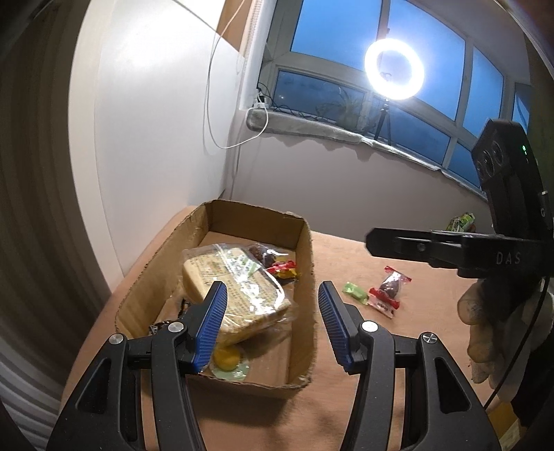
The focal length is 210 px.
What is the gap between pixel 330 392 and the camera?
0.170 meters

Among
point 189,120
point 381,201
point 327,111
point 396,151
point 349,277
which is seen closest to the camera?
point 349,277

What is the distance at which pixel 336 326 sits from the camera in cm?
8.5

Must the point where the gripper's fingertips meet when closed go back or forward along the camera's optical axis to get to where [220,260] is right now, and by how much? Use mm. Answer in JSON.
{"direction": "forward", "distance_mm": 93}

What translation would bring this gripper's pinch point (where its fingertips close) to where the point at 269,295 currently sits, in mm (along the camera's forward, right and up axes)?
(78, -3, -29)

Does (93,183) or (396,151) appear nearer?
(93,183)

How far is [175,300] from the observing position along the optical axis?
23.3cm

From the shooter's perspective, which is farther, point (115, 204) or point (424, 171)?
point (424, 171)

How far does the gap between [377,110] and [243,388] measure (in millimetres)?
1661

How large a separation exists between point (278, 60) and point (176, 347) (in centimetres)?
156.0

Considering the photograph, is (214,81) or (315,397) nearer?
(315,397)

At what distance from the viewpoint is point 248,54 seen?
55.0 centimetres

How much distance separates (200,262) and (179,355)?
15.0 centimetres

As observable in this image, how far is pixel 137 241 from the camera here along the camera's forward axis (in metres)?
0.283

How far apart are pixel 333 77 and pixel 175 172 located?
1325 millimetres

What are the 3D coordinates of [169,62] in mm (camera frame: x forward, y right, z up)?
(215, -154, 250)

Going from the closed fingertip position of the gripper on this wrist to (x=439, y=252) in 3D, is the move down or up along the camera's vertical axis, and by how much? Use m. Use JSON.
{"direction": "up", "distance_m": 0.023}

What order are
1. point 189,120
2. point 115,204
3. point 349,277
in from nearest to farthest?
point 115,204
point 349,277
point 189,120

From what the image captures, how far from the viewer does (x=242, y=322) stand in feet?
0.566

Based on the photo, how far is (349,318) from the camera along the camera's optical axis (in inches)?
3.29

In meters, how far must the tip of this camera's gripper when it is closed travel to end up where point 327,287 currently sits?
0.037

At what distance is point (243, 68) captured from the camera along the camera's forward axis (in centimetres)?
57.5

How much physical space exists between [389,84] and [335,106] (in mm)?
525

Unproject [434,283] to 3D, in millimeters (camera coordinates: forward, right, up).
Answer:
(355, 351, -112)

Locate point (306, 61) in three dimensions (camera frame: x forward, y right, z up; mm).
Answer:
(1079, 227, 1127)

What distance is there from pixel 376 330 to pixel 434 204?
3.358ft

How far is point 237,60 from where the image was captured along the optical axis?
0.497 metres
